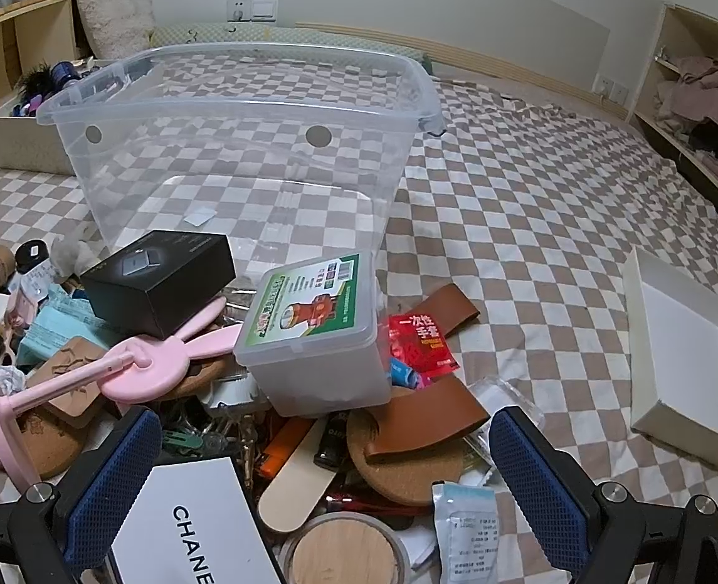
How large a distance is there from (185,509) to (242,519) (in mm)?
35

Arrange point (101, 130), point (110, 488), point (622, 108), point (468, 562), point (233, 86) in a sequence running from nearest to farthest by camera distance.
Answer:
1. point (110, 488)
2. point (468, 562)
3. point (101, 130)
4. point (233, 86)
5. point (622, 108)

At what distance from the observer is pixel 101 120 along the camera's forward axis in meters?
0.248

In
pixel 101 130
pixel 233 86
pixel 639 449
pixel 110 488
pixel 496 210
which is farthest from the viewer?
pixel 496 210

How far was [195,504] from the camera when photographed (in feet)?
0.582

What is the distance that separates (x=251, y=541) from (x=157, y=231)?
11.34 inches

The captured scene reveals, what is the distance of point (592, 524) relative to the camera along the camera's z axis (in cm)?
5.6

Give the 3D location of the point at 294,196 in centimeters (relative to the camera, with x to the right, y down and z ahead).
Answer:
(-5.4, -8.2, 32.1)

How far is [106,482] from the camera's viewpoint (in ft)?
0.209

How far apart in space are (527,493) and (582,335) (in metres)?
0.396

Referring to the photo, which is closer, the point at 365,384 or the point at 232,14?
the point at 365,384

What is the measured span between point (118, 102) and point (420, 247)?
0.373 metres

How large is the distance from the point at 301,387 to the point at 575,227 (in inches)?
21.81

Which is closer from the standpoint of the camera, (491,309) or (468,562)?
(468,562)

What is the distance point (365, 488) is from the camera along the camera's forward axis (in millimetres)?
254

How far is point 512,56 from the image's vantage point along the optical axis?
42.77 inches

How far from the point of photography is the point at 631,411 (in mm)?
332

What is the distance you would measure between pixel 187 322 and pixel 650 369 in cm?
45.7

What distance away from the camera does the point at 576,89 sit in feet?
3.716

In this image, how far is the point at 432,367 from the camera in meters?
0.324

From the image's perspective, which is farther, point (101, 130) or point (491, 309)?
point (491, 309)

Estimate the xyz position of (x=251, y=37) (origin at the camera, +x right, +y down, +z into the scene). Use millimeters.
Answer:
(-310, -777, 961)

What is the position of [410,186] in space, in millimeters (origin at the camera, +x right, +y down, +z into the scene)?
(81, -163, 583)
